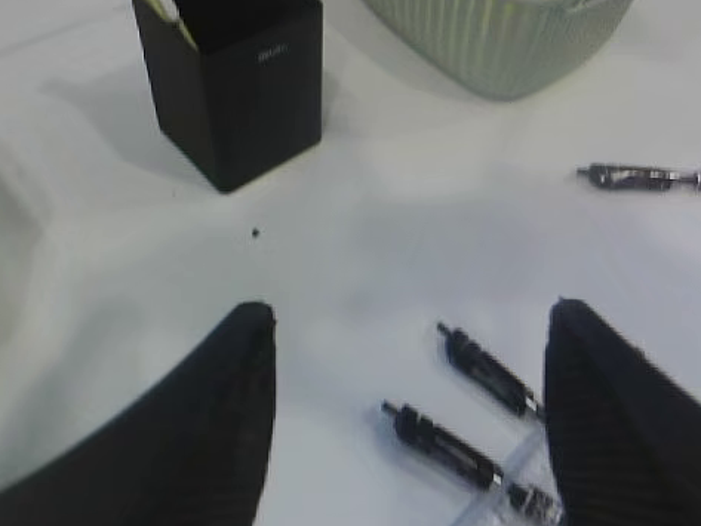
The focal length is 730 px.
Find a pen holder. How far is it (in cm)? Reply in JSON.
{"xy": [237, 100], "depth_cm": 38.4}
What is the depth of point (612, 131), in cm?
49.3
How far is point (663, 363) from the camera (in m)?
0.378
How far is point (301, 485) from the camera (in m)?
0.322
